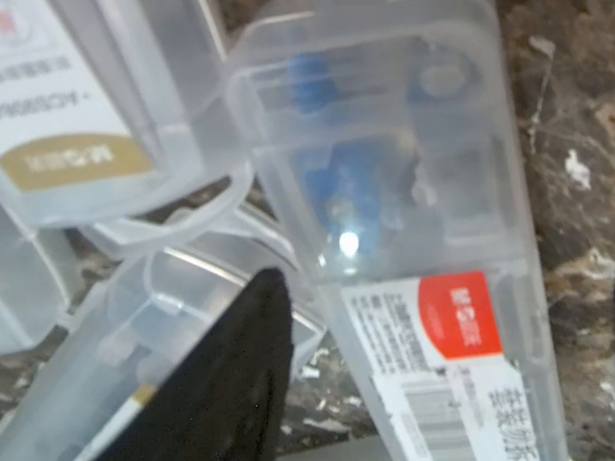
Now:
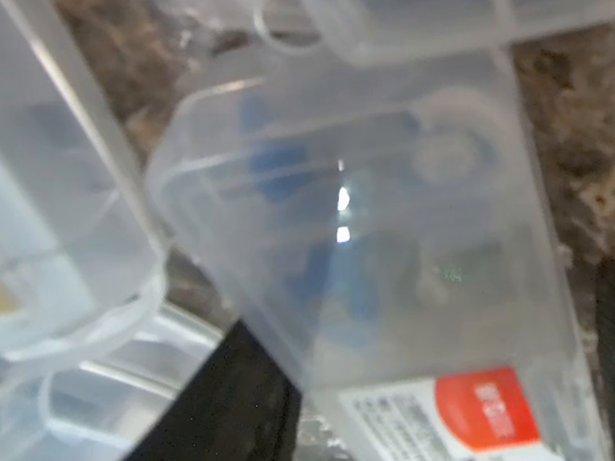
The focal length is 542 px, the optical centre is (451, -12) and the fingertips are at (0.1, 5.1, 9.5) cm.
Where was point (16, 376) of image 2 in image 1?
[125, 258]
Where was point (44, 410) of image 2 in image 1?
[148, 285]
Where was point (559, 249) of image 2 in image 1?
[576, 168]
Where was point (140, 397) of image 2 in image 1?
[221, 283]
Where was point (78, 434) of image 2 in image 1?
[175, 306]
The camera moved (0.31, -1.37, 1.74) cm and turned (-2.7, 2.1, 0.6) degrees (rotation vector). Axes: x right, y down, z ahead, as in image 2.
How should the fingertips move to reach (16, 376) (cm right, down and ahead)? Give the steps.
Match in image 1: (125, 258)
Lens distortion: small
With the camera's turn undone = (125, 258) rotated by (2.7, -2.1, -0.6) degrees = (108, 236)
Shift in y = 236 - 376 = -140 px
Pixels from centre = 236 - (-12) = 248 px
Depth = (focal length * move down - pixels from centre * move ahead) / shift = (542 * (-1.37) - 248 * 1.74) / (-140) = (-742.54 - 431.52) / (-140) = -1174.06 / (-140) = 8.4 cm
Right of the camera: about -6.8 cm
Down from the camera: about 5.6 cm
Offset = (right, down, depth) - fingertips = (-6.8, 5.6, 8.4) - (0.1, 5.1, 9.5) = (-6.9, 0.5, -1.1) cm
Between the fingers? no
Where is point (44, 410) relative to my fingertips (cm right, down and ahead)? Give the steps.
Match in image 1: (148, 285)
Lens distortion: small
With the camera's turn undone = (148, 285) rotated by (2.7, -2.1, -0.6) degrees = (132, 262)
Shift in y = 262 - 410 = -148 px
Pixels from centre = 262 - (-12) = 274 px
Depth = (focal length * move down - pixels from centre * move ahead) / shift = (542 * (-1.37) - 274 * 1.74) / (-148) = (-742.54 - 476.76) / (-148) = -1219.3 / (-148) = 8.2 cm
Right of the camera: about -6.2 cm
Down from the camera: about 6.0 cm
Offset = (right, down, depth) - fingertips = (-6.2, 6.0, 8.2) - (0.1, 5.1, 9.5) = (-6.3, 0.9, -1.3) cm
Between the fingers? no
